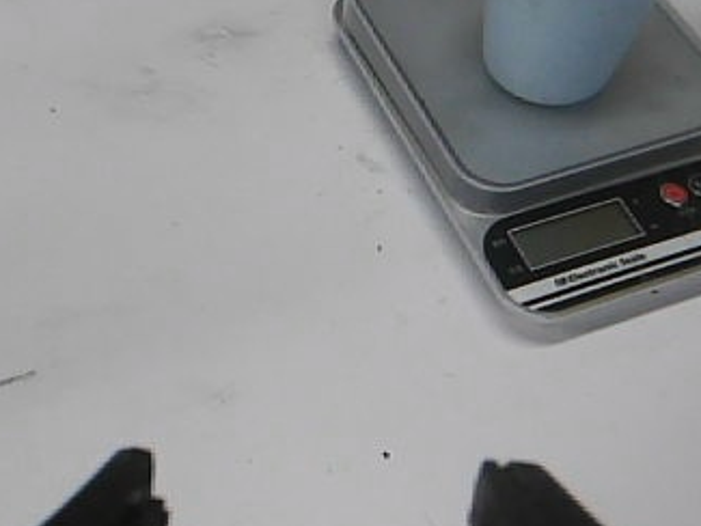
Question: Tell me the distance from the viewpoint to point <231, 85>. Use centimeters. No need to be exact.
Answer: The depth is 50 centimeters.

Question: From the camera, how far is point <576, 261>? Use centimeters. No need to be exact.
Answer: 42 centimeters, roughly.

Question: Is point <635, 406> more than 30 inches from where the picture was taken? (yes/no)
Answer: No

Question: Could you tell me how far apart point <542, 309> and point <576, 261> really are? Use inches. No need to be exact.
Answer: I get 1 inch.

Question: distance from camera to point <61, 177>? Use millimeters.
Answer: It's about 458 millimeters away.

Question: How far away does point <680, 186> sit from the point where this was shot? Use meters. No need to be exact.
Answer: Approximately 0.45 meters.

